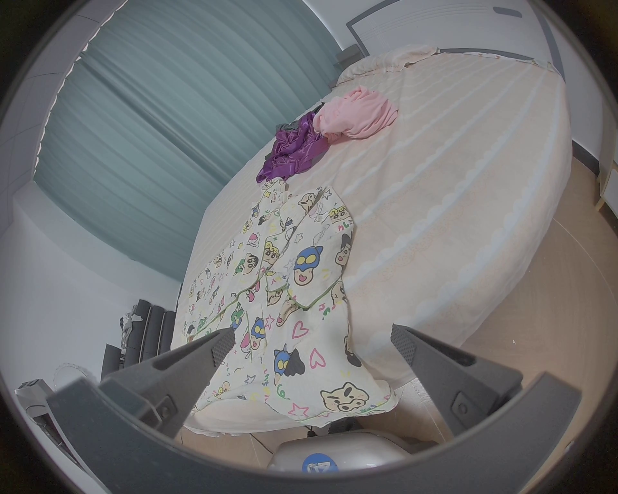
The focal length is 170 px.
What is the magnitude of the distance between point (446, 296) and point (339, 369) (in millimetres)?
132

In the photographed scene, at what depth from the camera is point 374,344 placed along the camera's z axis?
152 millimetres

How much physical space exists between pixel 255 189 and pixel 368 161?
0.48 meters

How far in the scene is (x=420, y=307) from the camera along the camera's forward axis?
14.4 centimetres

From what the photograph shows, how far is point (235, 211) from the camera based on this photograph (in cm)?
66.4

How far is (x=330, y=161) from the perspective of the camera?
0.40m

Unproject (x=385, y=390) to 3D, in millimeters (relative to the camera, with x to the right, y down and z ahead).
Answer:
(77, 145, 126)

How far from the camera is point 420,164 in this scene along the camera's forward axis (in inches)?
8.74

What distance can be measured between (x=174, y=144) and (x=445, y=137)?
1843mm

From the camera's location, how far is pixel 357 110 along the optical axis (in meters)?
0.31

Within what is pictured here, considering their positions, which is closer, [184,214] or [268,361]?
[268,361]

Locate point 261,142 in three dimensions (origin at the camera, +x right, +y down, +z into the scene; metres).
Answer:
(-0.444, -0.979, 1.365)

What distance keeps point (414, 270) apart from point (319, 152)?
1.304 ft

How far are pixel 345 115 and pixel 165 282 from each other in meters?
2.62

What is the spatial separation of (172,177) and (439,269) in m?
1.96

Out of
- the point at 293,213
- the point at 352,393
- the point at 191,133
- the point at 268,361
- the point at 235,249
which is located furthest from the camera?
the point at 191,133

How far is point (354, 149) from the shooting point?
1.167 feet

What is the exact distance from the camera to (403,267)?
0.562 ft

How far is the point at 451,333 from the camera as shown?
12.4 cm

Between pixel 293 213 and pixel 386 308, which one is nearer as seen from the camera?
pixel 386 308

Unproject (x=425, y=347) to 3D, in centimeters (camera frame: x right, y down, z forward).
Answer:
(5.1, 4.4, 5.7)

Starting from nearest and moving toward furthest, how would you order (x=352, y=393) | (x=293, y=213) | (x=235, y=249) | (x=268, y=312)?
1. (x=352, y=393)
2. (x=268, y=312)
3. (x=293, y=213)
4. (x=235, y=249)

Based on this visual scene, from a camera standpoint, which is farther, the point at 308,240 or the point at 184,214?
the point at 184,214
